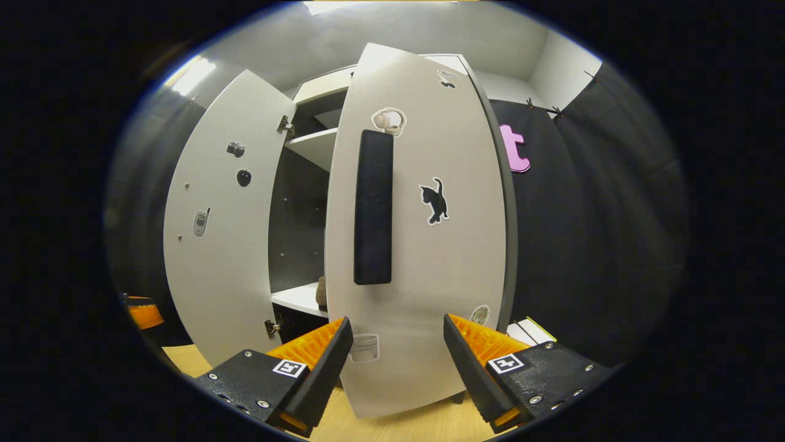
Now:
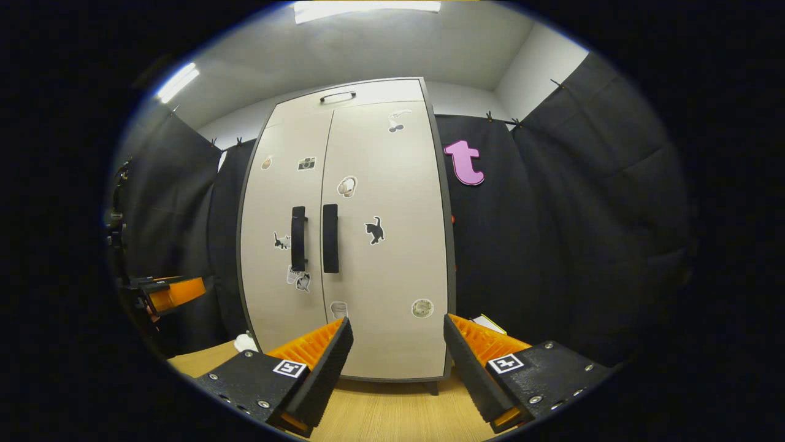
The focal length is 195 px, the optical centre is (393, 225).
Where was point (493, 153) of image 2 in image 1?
[537, 140]
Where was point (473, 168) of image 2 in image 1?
[519, 154]
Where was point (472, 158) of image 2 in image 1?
[517, 144]
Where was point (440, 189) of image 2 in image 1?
[498, 163]
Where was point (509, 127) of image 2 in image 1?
[551, 116]
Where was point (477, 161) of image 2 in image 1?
[522, 147]
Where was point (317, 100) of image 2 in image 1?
[349, 75]
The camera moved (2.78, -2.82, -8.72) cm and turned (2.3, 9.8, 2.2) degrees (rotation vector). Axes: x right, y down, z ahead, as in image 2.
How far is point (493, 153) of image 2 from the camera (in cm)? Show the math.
Match in image 1: (537, 140)
Lens distortion: too large to triangulate
Estimated depth: about 91.6 cm
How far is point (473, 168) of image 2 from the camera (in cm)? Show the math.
Match in image 1: (519, 154)
Lens distortion: too large to triangulate
Estimated depth: about 90.4 cm
